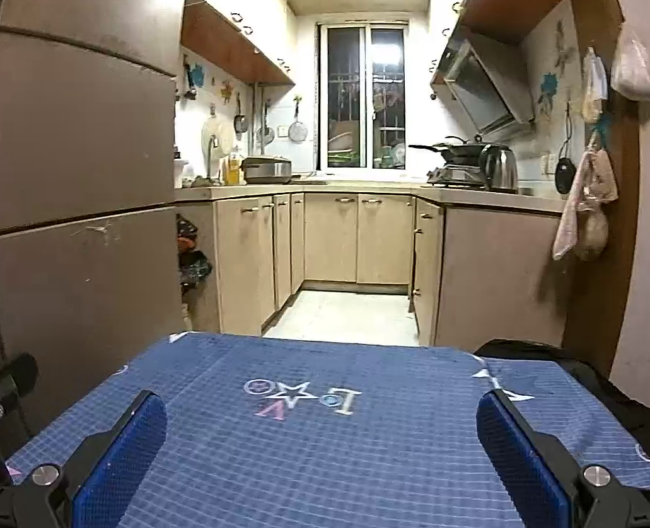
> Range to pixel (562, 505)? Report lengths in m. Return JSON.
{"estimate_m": 0.061}
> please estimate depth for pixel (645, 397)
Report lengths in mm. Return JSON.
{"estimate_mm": 944}
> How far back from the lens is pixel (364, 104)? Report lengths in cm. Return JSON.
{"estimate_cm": 308.4}
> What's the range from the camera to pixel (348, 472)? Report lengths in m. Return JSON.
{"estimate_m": 0.362}
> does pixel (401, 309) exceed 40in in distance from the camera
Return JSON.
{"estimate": true}
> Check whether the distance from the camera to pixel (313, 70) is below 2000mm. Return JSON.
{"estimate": false}
